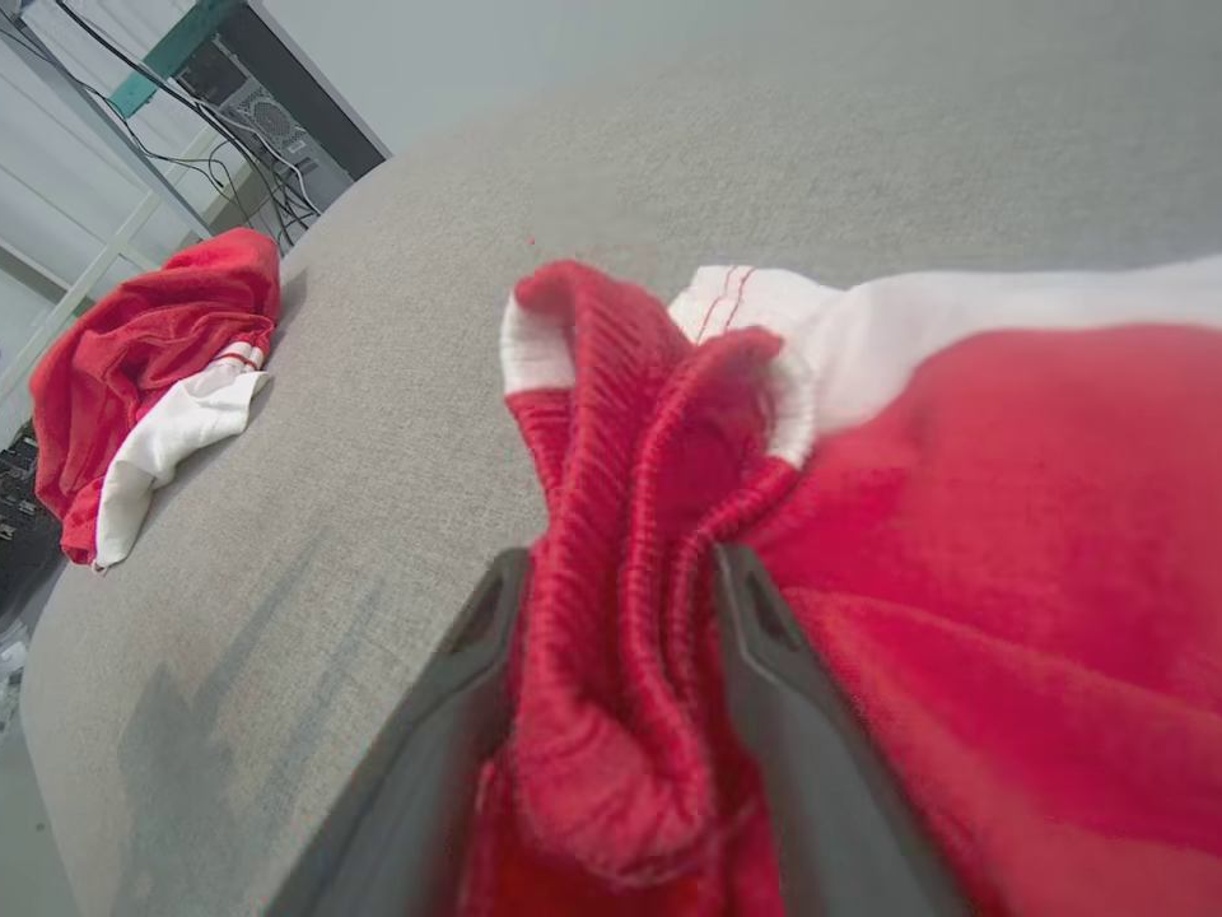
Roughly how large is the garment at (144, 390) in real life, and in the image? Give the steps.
Actual size ≈ 19.7 cm
Opposite edges: (42, 501), (275, 249)
Size in pixels = √((275 - 42)² + (501 - 249)²) = 343 px
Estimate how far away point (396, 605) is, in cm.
18.1
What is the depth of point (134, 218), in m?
2.130
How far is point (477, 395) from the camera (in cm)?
21.0
